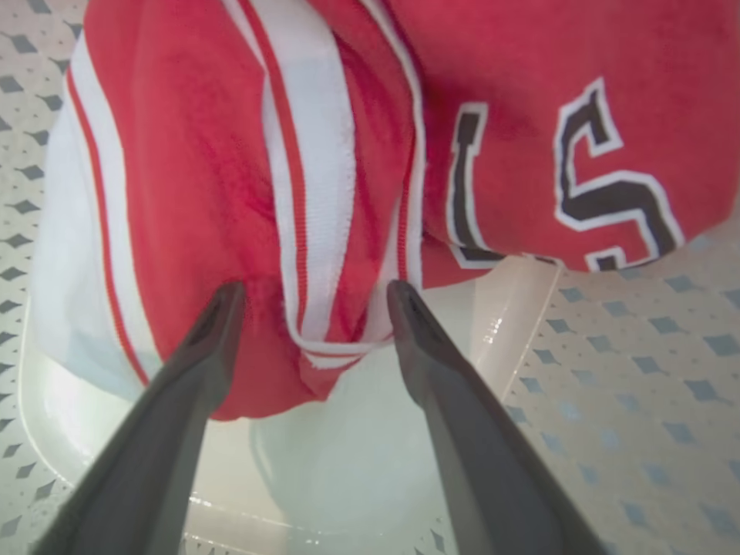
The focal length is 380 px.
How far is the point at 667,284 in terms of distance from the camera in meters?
0.11

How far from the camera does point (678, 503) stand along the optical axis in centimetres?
9.1

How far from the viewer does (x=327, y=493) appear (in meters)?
0.17

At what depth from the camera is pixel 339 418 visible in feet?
0.56

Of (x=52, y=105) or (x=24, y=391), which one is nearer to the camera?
(x=52, y=105)

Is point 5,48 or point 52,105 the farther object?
point 52,105

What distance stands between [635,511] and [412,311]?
7.5cm

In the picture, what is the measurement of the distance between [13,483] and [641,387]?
21.6 centimetres

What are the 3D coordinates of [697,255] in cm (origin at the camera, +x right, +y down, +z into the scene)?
(8.3, -0.6, 10.2)

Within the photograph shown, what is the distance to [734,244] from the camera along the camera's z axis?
0.311 ft

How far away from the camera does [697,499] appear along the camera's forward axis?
0.09 m

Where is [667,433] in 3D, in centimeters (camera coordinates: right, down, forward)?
(7.2, 3.8, 9.8)

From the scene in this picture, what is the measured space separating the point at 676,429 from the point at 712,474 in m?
0.01

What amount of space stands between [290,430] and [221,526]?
4.9cm

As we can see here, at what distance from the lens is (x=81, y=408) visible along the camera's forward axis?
153 millimetres

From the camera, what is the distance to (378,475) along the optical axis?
0.17 metres

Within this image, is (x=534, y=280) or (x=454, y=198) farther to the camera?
(x=534, y=280)
